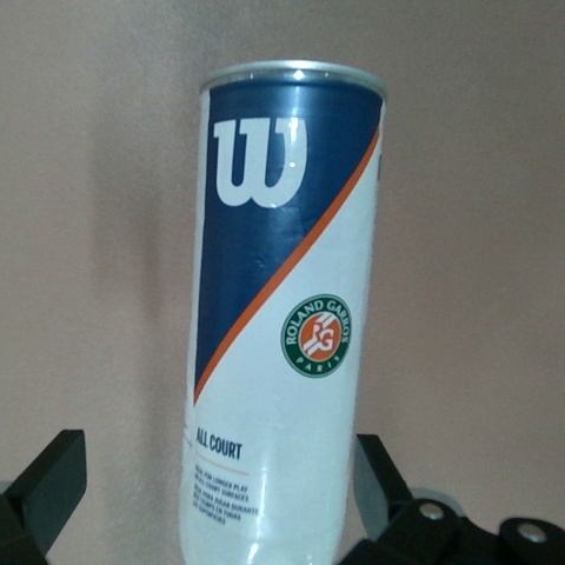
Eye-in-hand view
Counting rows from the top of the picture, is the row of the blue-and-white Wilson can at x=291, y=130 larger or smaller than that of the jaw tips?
smaller

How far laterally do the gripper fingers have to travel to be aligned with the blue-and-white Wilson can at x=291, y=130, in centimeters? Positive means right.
2.4

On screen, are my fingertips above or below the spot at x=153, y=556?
above

